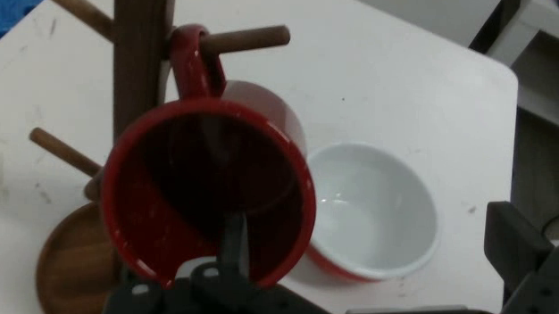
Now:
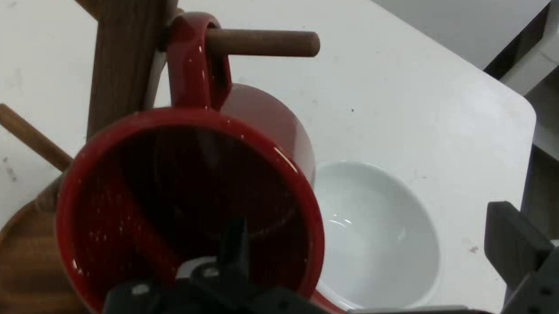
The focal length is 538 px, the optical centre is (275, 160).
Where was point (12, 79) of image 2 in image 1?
[32, 114]
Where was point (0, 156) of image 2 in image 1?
[32, 182]
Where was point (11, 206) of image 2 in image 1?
[48, 224]
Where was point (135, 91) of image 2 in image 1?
[148, 96]
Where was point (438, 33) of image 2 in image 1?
[417, 19]
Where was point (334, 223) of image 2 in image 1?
[339, 202]
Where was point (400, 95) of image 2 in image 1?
[386, 80]
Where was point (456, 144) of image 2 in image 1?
[444, 118]
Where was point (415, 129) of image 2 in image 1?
[404, 109]
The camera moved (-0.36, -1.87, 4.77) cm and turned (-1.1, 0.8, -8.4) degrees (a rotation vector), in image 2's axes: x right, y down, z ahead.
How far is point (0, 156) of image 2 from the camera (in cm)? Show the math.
In image 1: (32, 182)
Lens distortion: small
With the camera's turn undone = (32, 182) rotated by (1.1, -0.8, 8.4) degrees = (23, 135)
Parallax in x = 23 − 0 = 23 px
Pixels from centre = 23 − 275 = -252 px
Depth = (focal length × move right − pixels from centre × move ahead) / parallax = (538 × (-0.36) − (-252) × 4.77) / 23 = (-193.68 − (-1202.04)) / 23 = 1008.36 / 23 = 43.8 cm
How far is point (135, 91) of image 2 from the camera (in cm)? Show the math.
In image 1: (148, 96)
Lens distortion: small
With the camera's turn undone = (148, 96) rotated by (1.1, -0.8, 8.4) degrees = (151, 67)
Parallax in y = 67 − 91 = -24 px
Pixels from centre = 67 − 160 = -93 px
Depth = (focal length × move down − pixels from centre × move ahead) / parallax = (538 × (-1.87) − (-93) × 4.77) / (-24) = (-1006.06 − (-443.61)) / (-24) = -562.45 / (-24) = 23.4 cm
